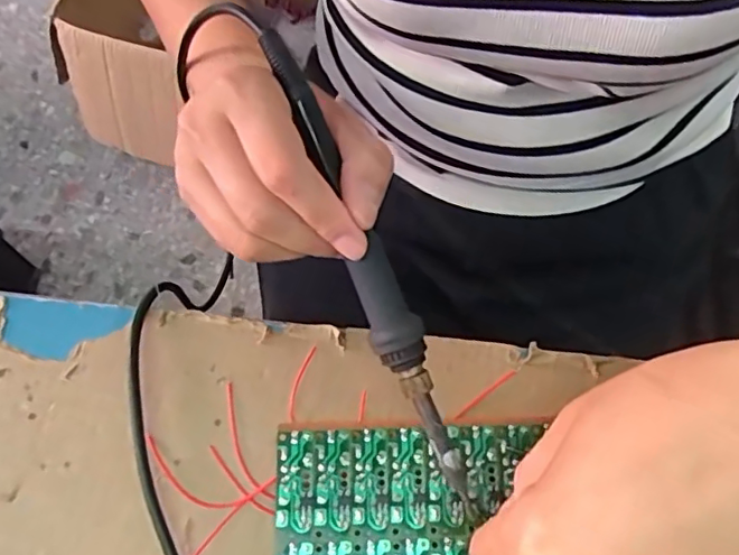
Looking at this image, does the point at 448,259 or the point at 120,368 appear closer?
the point at 120,368

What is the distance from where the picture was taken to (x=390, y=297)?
260mm

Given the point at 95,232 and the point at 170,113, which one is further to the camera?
the point at 95,232

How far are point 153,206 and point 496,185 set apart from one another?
89.5 cm

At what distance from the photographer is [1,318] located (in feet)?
1.02

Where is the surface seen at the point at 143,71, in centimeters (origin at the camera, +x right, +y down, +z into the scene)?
(-31.9, -29.2, 90.6)

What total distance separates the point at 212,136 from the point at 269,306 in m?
0.28

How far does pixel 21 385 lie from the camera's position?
29.7cm

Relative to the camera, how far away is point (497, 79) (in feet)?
1.10

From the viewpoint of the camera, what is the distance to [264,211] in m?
0.24

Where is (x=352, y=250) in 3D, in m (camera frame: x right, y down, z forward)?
(-0.007, -0.011, 0.254)

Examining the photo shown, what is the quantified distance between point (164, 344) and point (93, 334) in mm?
36

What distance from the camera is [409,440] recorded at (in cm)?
28.3

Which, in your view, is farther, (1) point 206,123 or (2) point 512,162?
(2) point 512,162

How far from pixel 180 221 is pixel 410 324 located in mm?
968

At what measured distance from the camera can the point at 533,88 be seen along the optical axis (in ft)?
1.10

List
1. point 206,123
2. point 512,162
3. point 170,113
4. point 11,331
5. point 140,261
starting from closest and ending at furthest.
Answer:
point 206,123
point 11,331
point 512,162
point 170,113
point 140,261

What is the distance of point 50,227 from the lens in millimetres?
1157

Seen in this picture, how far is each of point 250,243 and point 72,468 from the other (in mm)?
135

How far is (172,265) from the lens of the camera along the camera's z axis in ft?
3.67

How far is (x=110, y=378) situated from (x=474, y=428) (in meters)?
0.17

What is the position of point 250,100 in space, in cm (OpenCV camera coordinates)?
(-4.4, -6.6, 23.8)

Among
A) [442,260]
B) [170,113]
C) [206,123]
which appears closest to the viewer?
[206,123]
